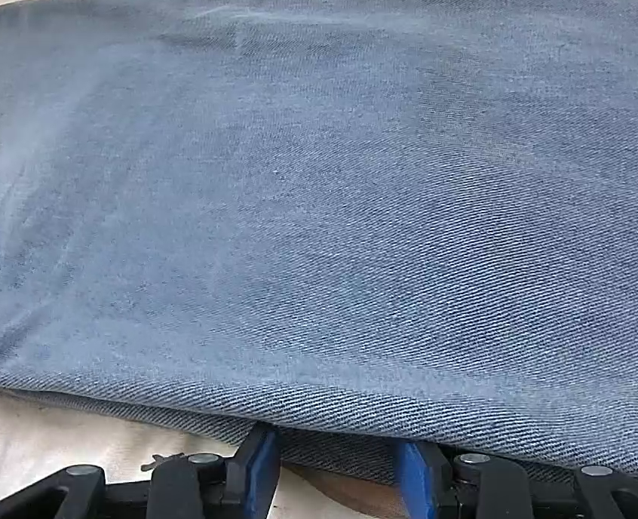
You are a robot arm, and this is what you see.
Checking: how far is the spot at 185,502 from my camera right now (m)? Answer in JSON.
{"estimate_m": 0.075}
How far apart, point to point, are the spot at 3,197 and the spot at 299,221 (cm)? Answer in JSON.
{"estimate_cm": 17.9}
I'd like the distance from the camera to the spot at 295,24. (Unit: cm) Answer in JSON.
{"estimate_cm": 29.0}
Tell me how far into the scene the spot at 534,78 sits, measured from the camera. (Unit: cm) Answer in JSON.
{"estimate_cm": 22.5}
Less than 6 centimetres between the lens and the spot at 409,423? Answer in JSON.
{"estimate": false}
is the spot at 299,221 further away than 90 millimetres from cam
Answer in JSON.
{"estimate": true}
